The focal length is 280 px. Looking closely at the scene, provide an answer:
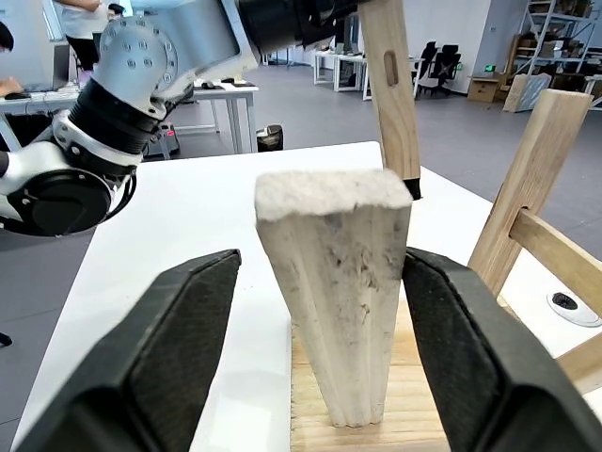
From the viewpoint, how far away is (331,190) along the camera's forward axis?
0.085 m

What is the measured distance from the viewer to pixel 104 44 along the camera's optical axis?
8.30 inches

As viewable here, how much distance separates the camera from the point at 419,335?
86 millimetres

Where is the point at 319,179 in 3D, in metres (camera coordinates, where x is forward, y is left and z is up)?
(0.090, -0.003, 0.019)

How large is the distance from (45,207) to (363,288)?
0.282m

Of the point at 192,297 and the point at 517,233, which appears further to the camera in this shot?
the point at 517,233

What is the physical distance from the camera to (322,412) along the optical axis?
242 millimetres

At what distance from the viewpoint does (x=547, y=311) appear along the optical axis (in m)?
0.335

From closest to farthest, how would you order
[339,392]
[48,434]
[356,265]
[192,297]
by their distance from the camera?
[48,434] → [192,297] → [356,265] → [339,392]

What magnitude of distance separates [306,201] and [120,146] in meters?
0.241

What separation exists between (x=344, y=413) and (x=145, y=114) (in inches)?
11.00

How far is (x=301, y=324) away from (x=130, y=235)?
46.8 cm

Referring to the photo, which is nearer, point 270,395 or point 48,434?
point 48,434

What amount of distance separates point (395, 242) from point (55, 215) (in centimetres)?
29.3

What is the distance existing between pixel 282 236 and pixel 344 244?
0.74 inches

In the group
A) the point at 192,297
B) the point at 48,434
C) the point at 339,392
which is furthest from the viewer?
the point at 339,392

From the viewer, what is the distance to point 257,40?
0.746ft

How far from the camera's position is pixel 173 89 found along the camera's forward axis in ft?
0.766

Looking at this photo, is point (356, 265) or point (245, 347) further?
point (245, 347)

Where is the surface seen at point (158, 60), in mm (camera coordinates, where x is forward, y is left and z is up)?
(215, 114, 135)

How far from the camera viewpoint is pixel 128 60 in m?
0.211

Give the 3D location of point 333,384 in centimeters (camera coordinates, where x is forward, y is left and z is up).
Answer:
(15.9, -1.3, -8.0)

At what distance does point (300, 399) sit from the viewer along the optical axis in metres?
0.252
